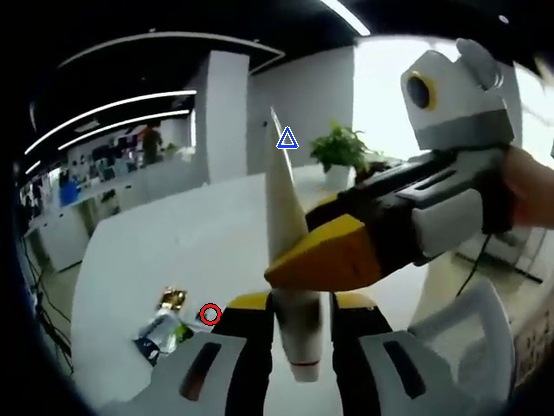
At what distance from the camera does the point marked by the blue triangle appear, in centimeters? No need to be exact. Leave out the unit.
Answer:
277
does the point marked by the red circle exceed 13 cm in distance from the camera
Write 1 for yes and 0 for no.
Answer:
1
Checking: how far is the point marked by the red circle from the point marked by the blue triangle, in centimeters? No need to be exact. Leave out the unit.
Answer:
286
